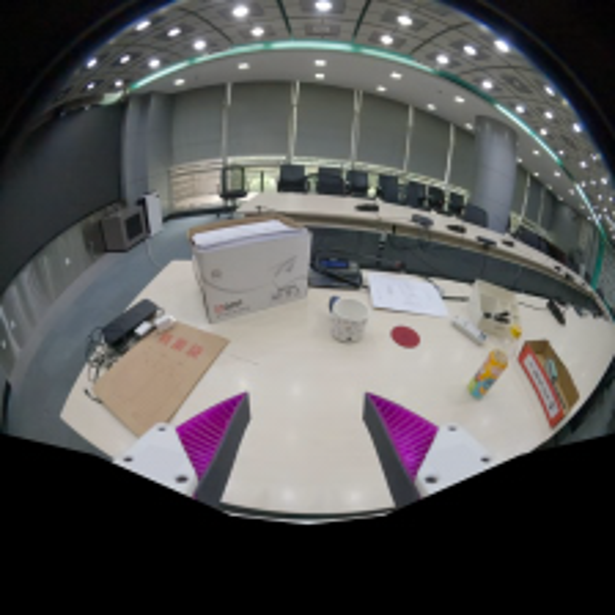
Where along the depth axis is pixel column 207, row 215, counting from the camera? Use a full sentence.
Pixel column 207, row 215 appears at a camera distance of 431 centimetres.
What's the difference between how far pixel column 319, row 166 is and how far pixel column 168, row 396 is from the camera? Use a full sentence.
Pixel column 319, row 166 is farther from the camera than pixel column 168, row 396 by 407 centimetres.
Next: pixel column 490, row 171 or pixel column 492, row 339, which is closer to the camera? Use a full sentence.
Comparing how far pixel column 490, row 171 and pixel column 492, row 339 are from the camera, the nearer is pixel column 492, row 339.
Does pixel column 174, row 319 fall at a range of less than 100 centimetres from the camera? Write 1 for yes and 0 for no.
1
